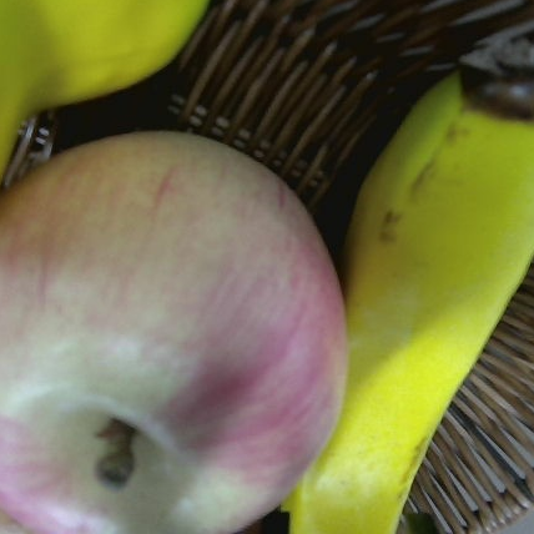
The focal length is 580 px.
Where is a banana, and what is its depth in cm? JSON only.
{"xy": [456, 197], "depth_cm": 10.7}
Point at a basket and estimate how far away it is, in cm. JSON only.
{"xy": [326, 34], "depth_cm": 13.0}
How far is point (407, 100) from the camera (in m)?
0.139
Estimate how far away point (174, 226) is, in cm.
9.4
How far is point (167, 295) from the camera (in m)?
0.090
